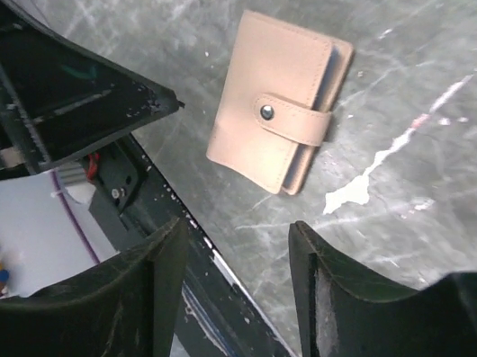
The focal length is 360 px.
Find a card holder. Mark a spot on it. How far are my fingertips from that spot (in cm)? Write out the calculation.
Where the fingertips would meet: pixel (244, 223), depth ≈ 14.9 cm
Card holder: pixel (287, 68), depth ≈ 21.4 cm
Ahead = object depth - fingertip depth = 21.4 - 14.9 = 6.5 cm
Right of the fingertips ≈ 2.5 cm
Down from the fingertips ≈ -8.6 cm
Distance = √(ahead² + right² + down²) = √(6.5² + 2.5² + (-8.6)²) = 11.1 cm
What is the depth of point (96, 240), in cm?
41.9
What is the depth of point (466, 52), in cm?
17.7
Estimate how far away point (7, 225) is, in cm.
58.9
